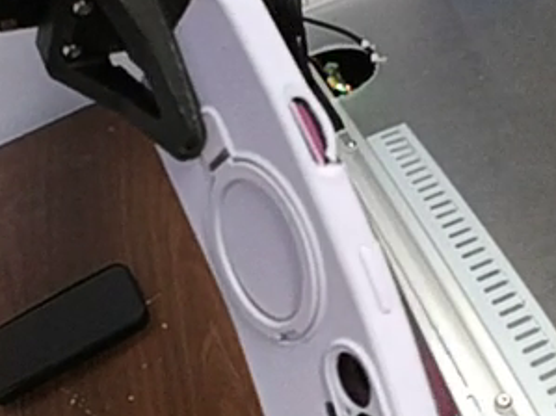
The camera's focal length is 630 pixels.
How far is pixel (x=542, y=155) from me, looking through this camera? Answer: 0.481 meters
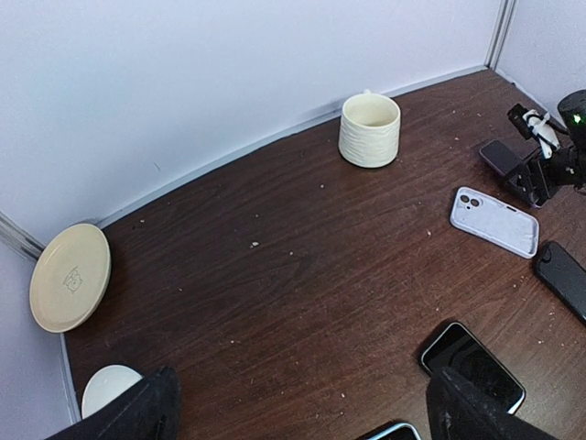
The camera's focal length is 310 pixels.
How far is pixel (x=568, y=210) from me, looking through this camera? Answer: 0.411 meters
